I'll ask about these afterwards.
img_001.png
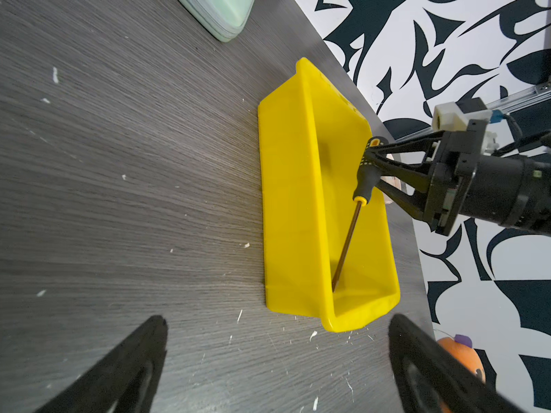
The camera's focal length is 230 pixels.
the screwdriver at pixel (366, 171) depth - 26.4 cm
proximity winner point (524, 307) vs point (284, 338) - point (284, 338)
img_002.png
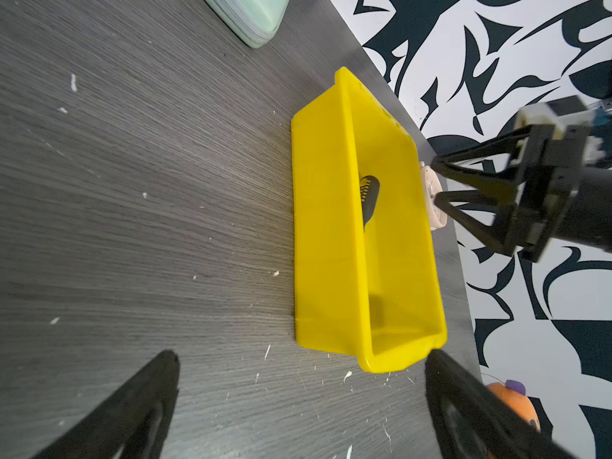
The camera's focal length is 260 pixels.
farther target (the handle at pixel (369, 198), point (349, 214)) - the handle at pixel (369, 198)
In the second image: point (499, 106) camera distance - 66.6 cm
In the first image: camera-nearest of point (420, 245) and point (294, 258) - point (294, 258)
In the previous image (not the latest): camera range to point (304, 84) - 22.2 cm
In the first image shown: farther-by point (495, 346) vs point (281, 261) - 41.3 cm
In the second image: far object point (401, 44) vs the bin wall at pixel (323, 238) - point (401, 44)
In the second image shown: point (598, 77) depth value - 59.3 cm
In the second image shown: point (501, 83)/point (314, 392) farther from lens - point (501, 83)
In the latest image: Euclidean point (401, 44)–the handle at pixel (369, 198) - 42.0 cm
